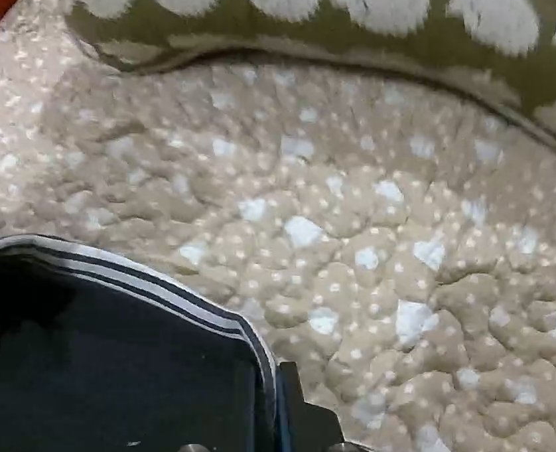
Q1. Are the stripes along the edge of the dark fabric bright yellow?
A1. No, they are white or light grey.

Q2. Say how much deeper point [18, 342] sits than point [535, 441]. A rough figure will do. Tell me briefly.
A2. Estimated 4 cm.

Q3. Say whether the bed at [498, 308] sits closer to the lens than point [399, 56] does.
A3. Yes.

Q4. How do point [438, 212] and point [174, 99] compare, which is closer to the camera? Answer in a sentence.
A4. Point [438, 212] is nearer the lens.

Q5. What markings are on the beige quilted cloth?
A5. It has scattered pale, whitish spots of different sizes.

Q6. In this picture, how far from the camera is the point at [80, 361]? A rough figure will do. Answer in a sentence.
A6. It's roughly 14 cm from the lens.

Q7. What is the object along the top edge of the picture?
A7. It looks like a pillow or cushion.

